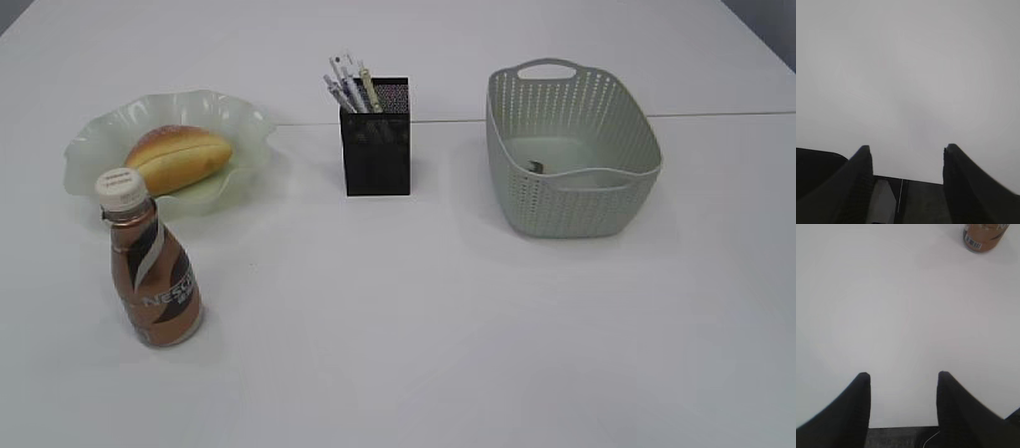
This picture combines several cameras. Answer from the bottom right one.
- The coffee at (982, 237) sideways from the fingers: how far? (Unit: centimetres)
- 11.2 cm right
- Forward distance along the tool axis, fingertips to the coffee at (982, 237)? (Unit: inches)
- 9.8 in
